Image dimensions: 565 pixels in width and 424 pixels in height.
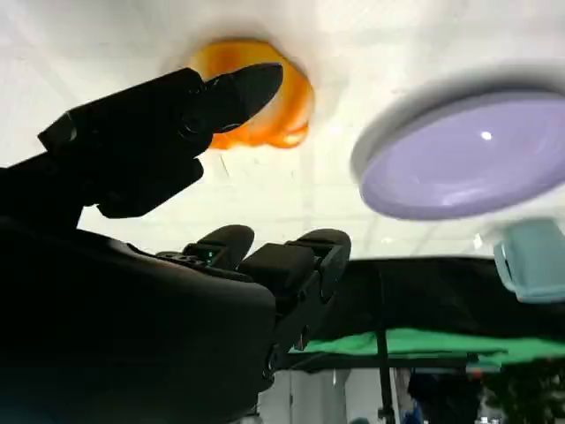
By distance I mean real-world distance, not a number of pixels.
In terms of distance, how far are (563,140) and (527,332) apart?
2.638 feet

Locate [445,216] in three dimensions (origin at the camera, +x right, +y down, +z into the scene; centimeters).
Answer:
(18.6, 0.2, 39.4)

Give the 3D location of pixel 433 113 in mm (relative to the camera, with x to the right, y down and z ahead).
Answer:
(114, -77, 259)

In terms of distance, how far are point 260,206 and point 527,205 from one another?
330 mm

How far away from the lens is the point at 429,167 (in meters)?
0.345

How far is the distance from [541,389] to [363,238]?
3.911 m

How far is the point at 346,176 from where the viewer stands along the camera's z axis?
1.178 ft

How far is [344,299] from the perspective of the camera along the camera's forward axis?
0.927 m

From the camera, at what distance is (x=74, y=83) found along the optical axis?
0.233 m

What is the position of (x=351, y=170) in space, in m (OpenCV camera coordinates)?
(0.069, -0.046, 0.349)

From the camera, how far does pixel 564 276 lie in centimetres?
42.3

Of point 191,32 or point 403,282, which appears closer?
point 191,32

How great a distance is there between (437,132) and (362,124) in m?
0.069

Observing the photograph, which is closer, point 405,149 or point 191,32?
point 191,32

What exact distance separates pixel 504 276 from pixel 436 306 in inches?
18.26

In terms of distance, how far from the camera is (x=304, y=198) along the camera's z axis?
1.323 feet

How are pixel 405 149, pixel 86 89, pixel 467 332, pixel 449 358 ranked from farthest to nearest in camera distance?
pixel 449 358, pixel 467 332, pixel 405 149, pixel 86 89

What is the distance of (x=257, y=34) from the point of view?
206mm

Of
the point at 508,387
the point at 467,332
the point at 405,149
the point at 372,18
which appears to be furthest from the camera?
the point at 508,387

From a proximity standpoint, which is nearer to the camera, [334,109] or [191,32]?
[191,32]

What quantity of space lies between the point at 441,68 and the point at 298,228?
0.293m

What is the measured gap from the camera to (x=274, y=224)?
1.564 feet

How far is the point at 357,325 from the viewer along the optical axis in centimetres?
90.3
